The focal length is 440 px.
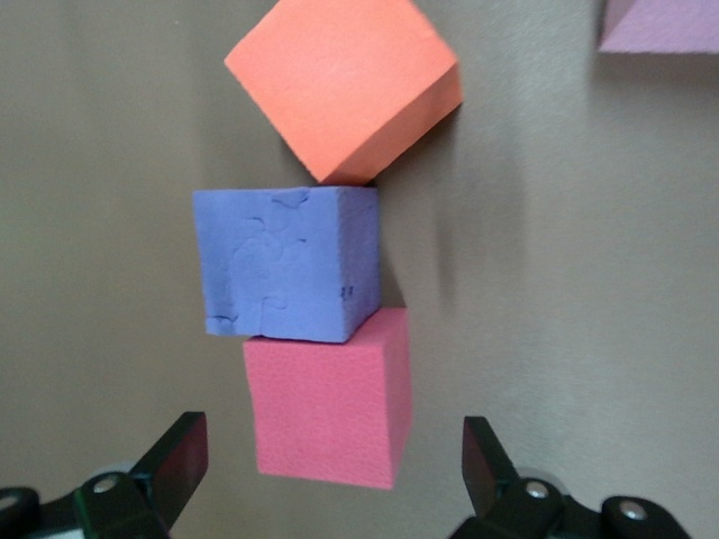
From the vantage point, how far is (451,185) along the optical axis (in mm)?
203

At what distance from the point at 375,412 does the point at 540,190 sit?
12.0 cm

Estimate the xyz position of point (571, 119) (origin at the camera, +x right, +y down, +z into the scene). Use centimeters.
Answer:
(8.9, -6.6, 18.5)

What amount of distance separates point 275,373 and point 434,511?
0.428ft

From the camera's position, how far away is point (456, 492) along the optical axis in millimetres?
230

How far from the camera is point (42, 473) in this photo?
12.23 inches

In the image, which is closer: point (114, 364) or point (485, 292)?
point (485, 292)

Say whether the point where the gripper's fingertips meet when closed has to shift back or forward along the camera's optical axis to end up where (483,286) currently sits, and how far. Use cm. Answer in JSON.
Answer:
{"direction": "forward", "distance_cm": 4.3}

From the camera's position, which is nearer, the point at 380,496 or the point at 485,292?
the point at 485,292

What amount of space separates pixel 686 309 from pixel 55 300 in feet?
1.150

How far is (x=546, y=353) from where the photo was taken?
205 millimetres

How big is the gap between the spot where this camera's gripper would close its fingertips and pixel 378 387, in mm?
25

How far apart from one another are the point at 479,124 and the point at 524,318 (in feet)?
0.302

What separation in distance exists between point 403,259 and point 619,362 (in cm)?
10.9

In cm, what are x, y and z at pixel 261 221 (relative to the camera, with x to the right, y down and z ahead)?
(-3.9, -2.0, 16.6)

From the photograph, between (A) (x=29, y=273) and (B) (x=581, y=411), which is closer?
(B) (x=581, y=411)

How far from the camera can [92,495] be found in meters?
0.100

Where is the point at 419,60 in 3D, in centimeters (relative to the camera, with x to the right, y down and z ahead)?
(1.9, -7.0, 14.2)

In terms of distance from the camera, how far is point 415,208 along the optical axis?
20.9cm

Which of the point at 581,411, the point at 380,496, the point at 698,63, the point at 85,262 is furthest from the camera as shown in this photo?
the point at 85,262

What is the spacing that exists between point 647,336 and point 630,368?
1.7cm

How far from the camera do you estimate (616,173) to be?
184 millimetres

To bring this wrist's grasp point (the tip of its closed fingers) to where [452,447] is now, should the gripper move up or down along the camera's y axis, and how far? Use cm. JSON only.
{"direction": "down", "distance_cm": 2.8}

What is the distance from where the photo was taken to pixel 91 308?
27.2cm

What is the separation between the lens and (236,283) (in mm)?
174

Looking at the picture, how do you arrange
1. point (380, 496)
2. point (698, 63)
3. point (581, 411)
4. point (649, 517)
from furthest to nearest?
point (380, 496) → point (581, 411) → point (698, 63) → point (649, 517)

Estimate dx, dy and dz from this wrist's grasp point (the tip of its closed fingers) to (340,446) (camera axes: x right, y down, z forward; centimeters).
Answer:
(0.2, 0.7, 0.9)
